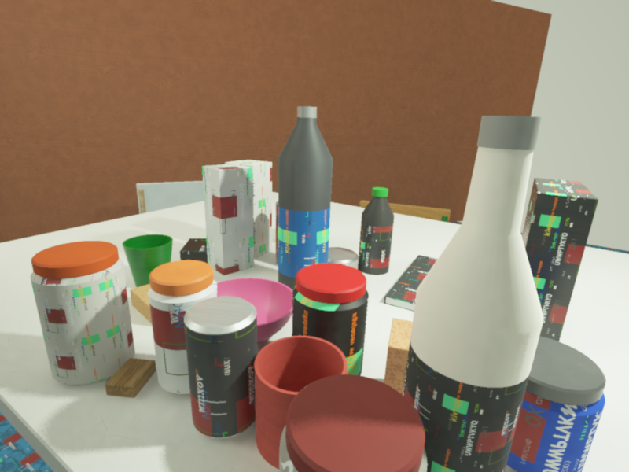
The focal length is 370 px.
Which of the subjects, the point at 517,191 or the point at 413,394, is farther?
the point at 413,394

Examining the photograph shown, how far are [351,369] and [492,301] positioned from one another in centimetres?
24.5

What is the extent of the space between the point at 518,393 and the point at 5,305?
27.64 inches

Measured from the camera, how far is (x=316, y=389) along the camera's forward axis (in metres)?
0.226

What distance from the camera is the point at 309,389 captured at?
22.7cm

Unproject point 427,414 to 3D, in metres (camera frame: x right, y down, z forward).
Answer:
(0.073, 0.116, 0.240)

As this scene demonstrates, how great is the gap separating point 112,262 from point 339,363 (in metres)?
0.269

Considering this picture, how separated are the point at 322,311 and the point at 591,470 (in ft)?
0.928

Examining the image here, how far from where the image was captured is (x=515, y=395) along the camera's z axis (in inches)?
8.74

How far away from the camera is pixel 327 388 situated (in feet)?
0.747

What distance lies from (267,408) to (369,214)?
1.516 feet

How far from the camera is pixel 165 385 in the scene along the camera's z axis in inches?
15.83

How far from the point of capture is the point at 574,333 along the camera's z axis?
556 mm

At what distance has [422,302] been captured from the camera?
0.769 ft

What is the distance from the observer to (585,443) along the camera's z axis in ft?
1.004

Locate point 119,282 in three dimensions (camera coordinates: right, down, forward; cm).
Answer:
(-22.0, 5.3, 41.6)

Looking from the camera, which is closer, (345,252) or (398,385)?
(398,385)

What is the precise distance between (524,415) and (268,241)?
610mm

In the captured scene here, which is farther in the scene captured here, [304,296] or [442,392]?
[304,296]

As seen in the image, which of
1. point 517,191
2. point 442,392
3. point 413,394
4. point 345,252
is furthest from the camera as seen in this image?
point 345,252

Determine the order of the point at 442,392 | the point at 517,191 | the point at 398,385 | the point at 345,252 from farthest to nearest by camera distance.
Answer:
the point at 345,252, the point at 398,385, the point at 442,392, the point at 517,191

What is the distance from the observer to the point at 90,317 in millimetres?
392

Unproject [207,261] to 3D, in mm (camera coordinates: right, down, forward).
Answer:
(-216, 52, 748)
